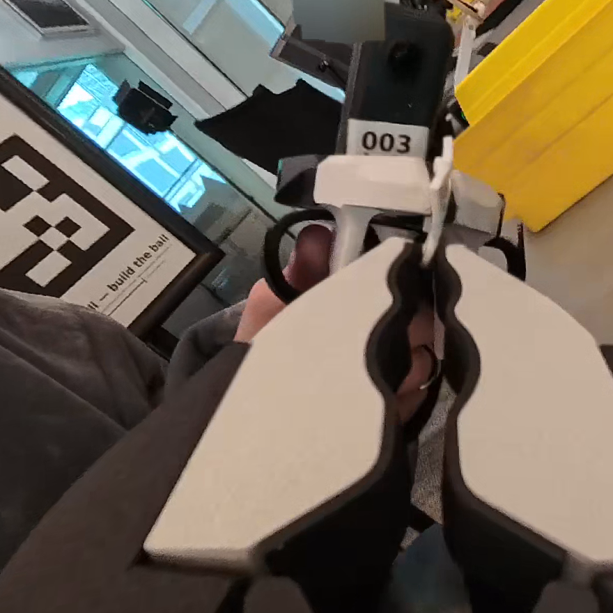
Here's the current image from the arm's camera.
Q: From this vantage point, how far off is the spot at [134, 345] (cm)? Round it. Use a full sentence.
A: The distance between the lens and the spot at [134, 345] is 42 centimeters.
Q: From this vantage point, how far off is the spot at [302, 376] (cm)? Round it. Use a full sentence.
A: The distance between the lens and the spot at [302, 376] is 9 centimeters.
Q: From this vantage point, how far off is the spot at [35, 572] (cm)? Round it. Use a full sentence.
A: The distance between the lens and the spot at [35, 572] is 7 centimeters.
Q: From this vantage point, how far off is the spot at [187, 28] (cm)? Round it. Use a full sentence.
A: The distance between the lens and the spot at [187, 28] is 523 centimeters.
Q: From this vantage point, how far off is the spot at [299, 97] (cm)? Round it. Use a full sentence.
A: The distance between the lens and the spot at [299, 97] is 245 centimeters.
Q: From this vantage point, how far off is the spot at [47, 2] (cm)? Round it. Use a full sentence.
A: The distance between the lens and the spot at [47, 2] is 472 centimeters.
